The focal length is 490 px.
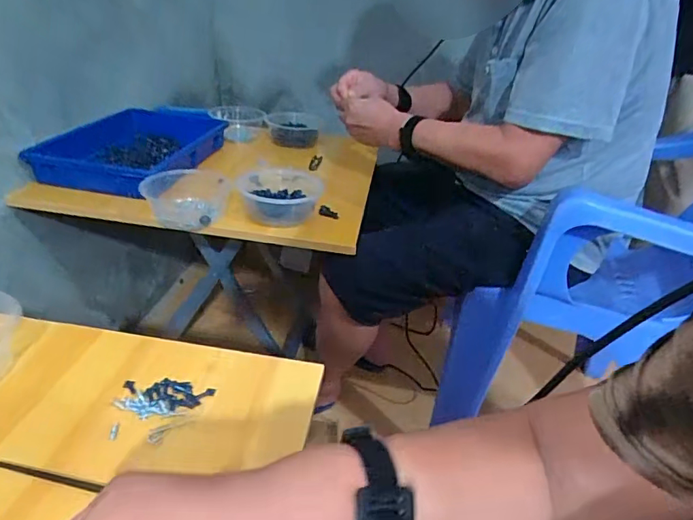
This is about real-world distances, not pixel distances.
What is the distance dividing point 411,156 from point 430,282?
22.1cm

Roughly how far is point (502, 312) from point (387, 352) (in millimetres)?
435

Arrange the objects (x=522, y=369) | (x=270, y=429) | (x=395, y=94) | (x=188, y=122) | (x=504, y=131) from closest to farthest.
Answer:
1. (x=270, y=429)
2. (x=504, y=131)
3. (x=395, y=94)
4. (x=188, y=122)
5. (x=522, y=369)

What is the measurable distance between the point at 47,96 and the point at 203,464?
123.7cm

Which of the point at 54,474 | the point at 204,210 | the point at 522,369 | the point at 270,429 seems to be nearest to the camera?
the point at 54,474

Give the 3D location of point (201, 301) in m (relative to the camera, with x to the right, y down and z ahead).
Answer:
(-0.375, 0.107, 1.274)

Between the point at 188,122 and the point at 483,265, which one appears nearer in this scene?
the point at 483,265

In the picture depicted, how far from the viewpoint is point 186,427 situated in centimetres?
43.6

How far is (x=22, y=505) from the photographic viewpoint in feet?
1.172

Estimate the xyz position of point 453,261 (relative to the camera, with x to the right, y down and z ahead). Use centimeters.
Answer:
(17.7, 0.3, 81.4)

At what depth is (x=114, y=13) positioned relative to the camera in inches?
43.15

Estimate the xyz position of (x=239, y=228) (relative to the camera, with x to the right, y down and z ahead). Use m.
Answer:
(-0.162, -0.048, 0.748)

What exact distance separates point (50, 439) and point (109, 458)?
0.053m

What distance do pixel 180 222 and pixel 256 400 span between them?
37.8 cm

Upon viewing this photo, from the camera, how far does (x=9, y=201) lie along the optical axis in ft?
2.482

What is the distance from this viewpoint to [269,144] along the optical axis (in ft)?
3.596

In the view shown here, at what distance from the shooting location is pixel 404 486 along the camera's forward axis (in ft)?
0.894

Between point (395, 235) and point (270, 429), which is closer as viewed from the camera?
point (270, 429)

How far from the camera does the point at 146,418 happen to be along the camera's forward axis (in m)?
0.435

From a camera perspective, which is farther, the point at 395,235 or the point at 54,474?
the point at 395,235

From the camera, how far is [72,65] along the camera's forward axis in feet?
3.986

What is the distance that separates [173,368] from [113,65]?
3.604 ft

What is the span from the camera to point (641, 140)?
2.407ft
